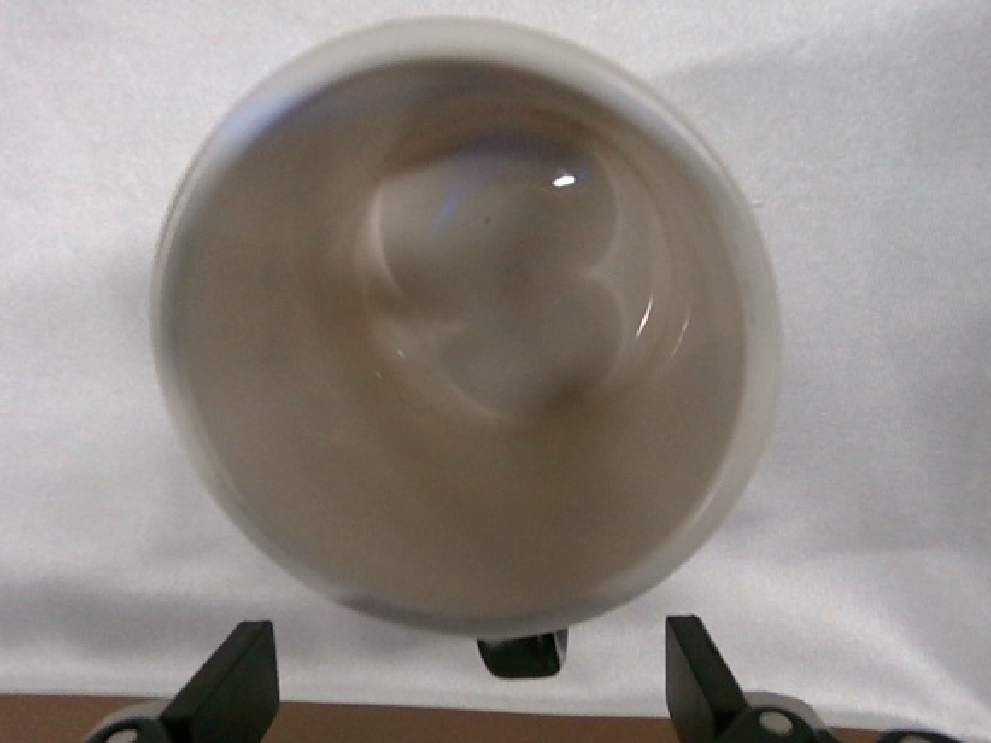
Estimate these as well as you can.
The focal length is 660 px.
**How far is the white cloth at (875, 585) from where the picture was taken? Tell me briefly.**
Estimated at 19 centimeters.

**With depth held fixed, what translation aligns the gripper with the white cloth? Answer in a sentence.**
It needs 11 centimeters to the right and 0 centimeters up.

**Up or down in my own frame, to aim at the cup? Answer in a sentence.**
Go up to aim at the cup.

